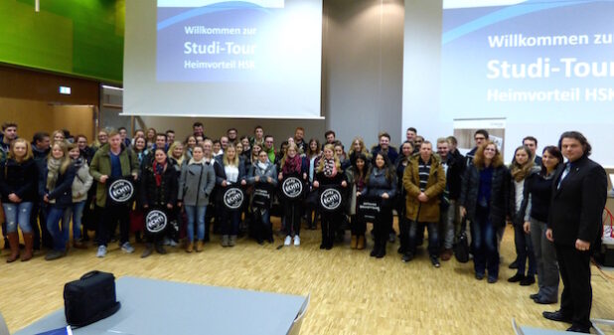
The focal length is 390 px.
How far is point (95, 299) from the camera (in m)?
1.51
